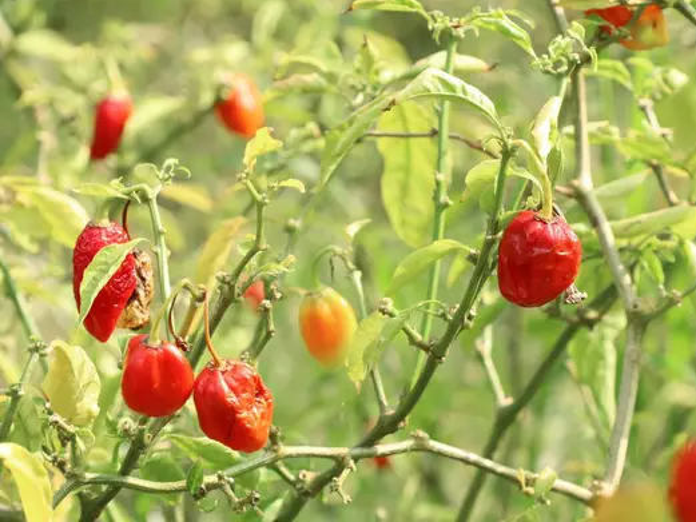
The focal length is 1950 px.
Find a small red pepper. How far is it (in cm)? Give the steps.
Location: (233, 402)
Endpoints: (205, 303), (253, 450)
Size in pixels = sqrt((253 - 205)**2 + (450 - 303)**2) = 155 px
Actual size ~ 5.5 cm
Depth = focal length * actual size / size in pixels = 1950 * 5.5 / 155 = 69.2 cm
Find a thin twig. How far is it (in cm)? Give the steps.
Location: (321, 453)
Endpoints: (56, 493), (585, 489)
Size in pixels = sqrt((585 - 56)**2 + (493 - 489)**2) = 529 px
Actual size ~ 19.0 cm
Depth = focal length * actual size / size in pixels = 1950 * 19.0 / 529 = 70.0 cm
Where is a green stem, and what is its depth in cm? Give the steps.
Location: (440, 194)
Endpoints: (416, 378), (453, 34)
Size in pixels = sqrt((453 - 416)**2 + (378 - 34)**2) = 346 px
Actual size ~ 13.7 cm
Depth = focal length * actual size / size in pixels = 1950 * 13.7 / 346 = 77.2 cm
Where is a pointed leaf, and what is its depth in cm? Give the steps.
Location: (408, 174)
Endpoints: (404, 103), (412, 246)
Size in pixels = sqrt((412 - 404)**2 + (246 - 103)**2) = 143 px
Actual size ~ 5.9 cm
Depth = focal length * actual size / size in pixels = 1950 * 5.9 / 143 = 80.5 cm
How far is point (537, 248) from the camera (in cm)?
64.3
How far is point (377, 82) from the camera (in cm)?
82.6
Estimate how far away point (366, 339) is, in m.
0.696
